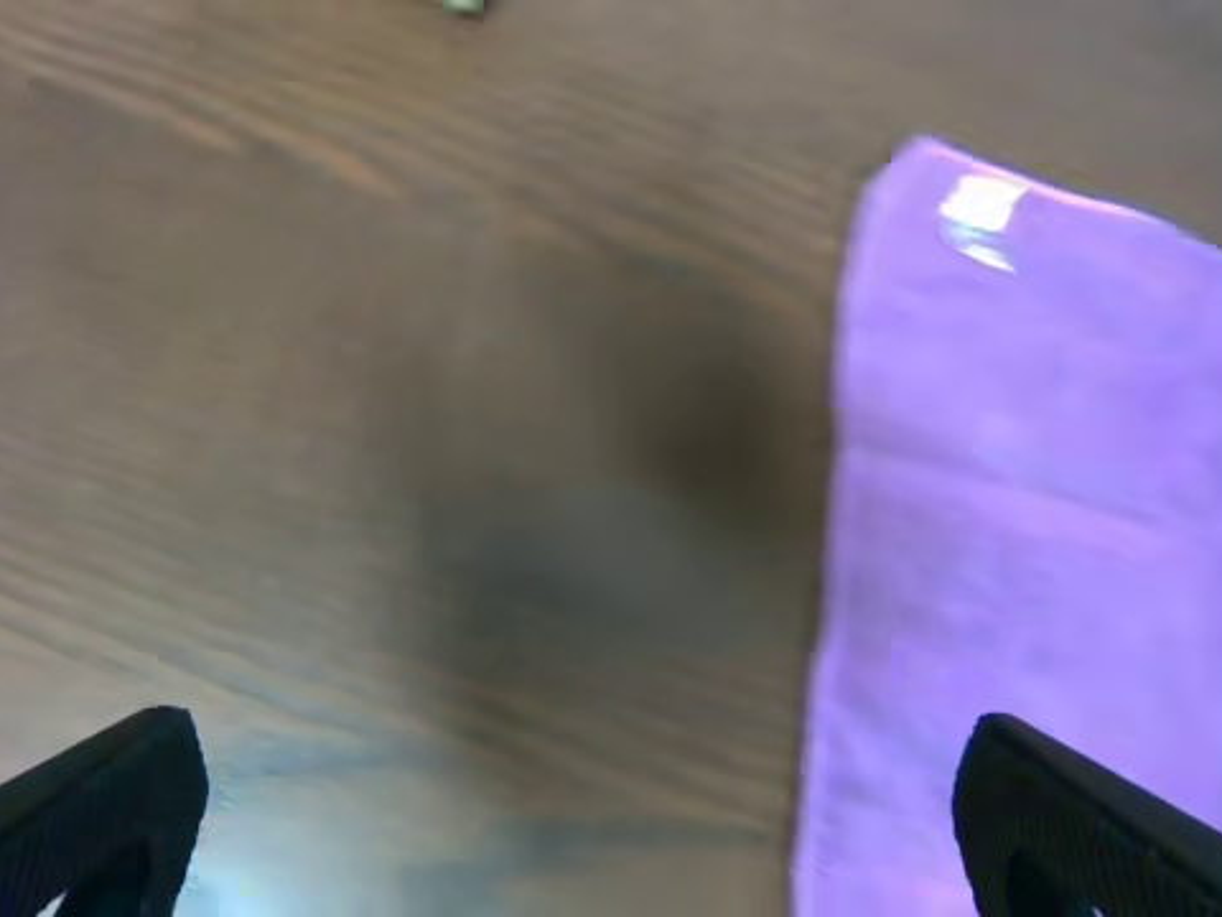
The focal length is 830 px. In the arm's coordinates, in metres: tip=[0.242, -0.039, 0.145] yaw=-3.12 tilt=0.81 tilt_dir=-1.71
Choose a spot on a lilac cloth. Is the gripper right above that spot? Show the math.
Lilac cloth: pixel (1106, 546)
Spot straight below the gripper: (476, 754)
Error right in the image: about 0.219 m
Error up in the image: about 0.070 m
Image right, in the arm's axes = (cos(yaw), sin(yaw)) = (cos(-3.12), sin(-3.12)) = (-1.000, -0.022)
Image up, in the arm's axes = (-sin(yaw), cos(yaw)) = (0.022, -1.000)
Move = error right * image right + error up * image up = 0.219 * (-1.000, -0.022) + 0.070 * (0.022, -1.000) = (-0.217, -0.075) m
Goal = tip + move = (0.242, -0.039) + (-0.217, -0.075) = (0.025, -0.114) m
Length of the move = sqrt((-0.217)^2 + (-0.075)^2) = 0.230 m
Lined up (within 0.02 m)? 0.230 >= 0.02, so no
